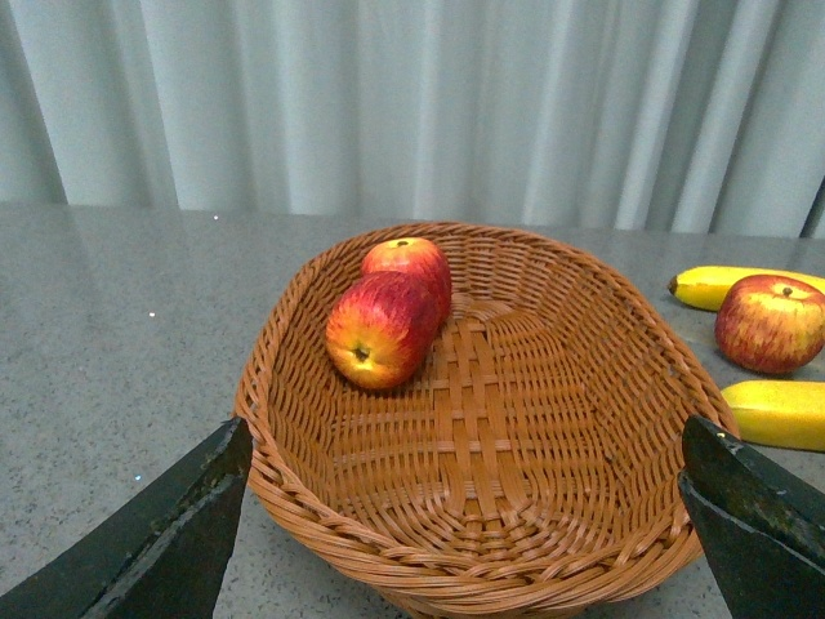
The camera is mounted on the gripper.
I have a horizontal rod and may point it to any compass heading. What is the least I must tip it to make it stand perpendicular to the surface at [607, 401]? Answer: 32°
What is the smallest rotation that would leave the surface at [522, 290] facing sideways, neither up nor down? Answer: 24°
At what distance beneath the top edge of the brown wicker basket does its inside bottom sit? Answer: 6 cm
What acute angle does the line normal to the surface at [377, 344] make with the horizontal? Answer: 4°
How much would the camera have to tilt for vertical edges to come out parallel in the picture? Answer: 29°
